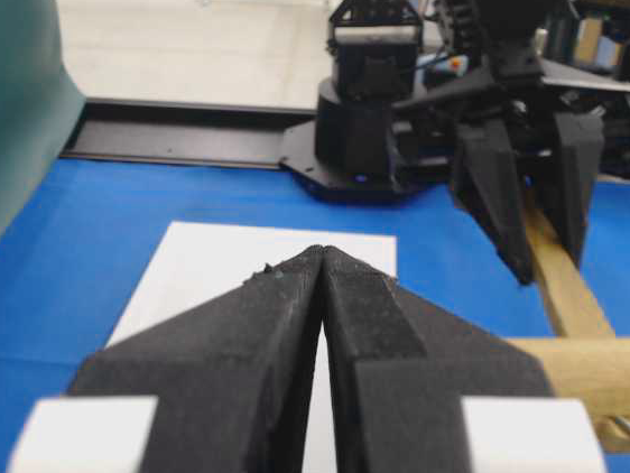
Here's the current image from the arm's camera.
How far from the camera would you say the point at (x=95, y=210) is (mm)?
~728 mm
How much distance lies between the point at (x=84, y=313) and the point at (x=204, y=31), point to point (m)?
~3.75 m
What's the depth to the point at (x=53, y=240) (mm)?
~678 mm
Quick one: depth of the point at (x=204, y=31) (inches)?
~144 in
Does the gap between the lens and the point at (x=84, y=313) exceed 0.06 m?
yep
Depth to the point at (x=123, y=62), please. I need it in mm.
~3237 mm
